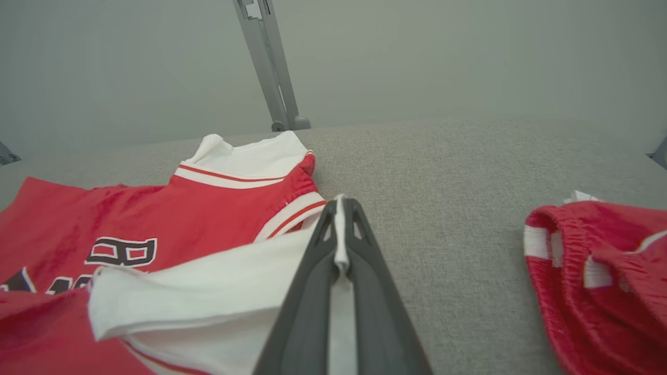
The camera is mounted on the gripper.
1. Please report the distance between the lens and pixel (304,213). Answer in centimetres. Roughly is fine. Just the number.
19
2. Determine whether the garment at (156,219) is positioned at a distance of less than 50cm from the camera. Yes or no?
yes
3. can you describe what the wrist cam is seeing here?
A red and white garment with black-and-white lettering lies on a grey surface at the left, and another piece of red and white fabric is bunched up at the right edge. Dark gripper fingers come up from the bottom middle, with white fabric at them. Behind is a plain pale wall with a grey metal post standing near the top.
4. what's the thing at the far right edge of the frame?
bunched-up red and white fabric
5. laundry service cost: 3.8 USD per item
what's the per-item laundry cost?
3.8 USD
6. Does pixel (138,78) sit beyond the 46cm mark from the camera? Yes or no?
yes
